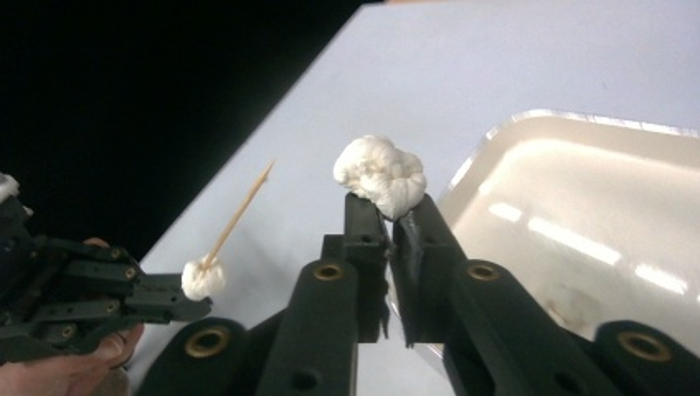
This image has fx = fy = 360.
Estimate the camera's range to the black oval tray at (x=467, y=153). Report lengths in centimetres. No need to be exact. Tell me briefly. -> This photo doesn't show any black oval tray.
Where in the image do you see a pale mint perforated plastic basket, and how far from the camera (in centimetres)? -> I don't see any pale mint perforated plastic basket in this image.
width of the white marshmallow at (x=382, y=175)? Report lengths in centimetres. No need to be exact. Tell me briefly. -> The white marshmallow at (x=382, y=175) measures 2cm across.
